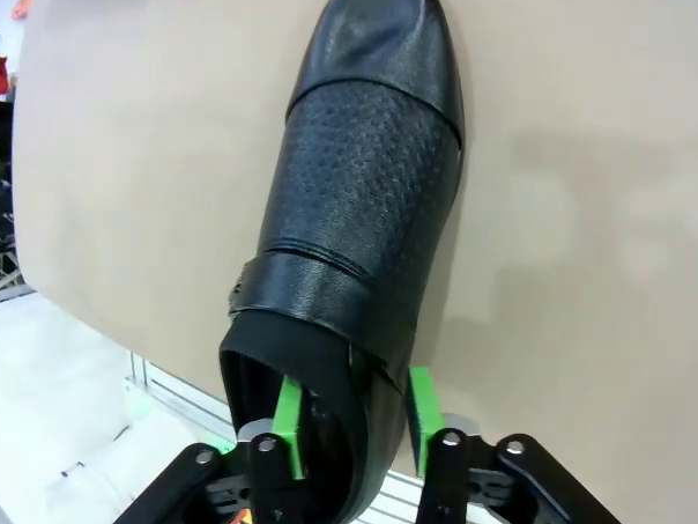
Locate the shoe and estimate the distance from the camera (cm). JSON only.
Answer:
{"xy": [370, 197], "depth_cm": 14.8}

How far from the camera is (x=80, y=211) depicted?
0.34 meters

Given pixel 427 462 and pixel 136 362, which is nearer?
pixel 427 462

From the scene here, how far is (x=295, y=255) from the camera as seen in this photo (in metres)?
0.14

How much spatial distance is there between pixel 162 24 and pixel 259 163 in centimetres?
14.4

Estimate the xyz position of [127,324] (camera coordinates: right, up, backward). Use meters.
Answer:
(-0.194, -0.054, -0.331)

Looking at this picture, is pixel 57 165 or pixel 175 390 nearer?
pixel 57 165

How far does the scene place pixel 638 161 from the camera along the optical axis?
6.01 inches

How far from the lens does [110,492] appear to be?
1.309 ft

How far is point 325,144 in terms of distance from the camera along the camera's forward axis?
0.15 meters

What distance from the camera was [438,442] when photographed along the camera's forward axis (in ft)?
0.33

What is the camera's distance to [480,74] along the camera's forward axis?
6.94 inches

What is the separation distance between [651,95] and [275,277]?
7.00 inches

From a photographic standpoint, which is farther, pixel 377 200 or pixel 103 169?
pixel 103 169

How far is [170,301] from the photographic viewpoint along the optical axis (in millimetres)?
297

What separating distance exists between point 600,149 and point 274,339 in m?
0.16

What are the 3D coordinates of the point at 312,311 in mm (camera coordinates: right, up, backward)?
(-11, -15, -125)

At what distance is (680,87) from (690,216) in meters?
0.06
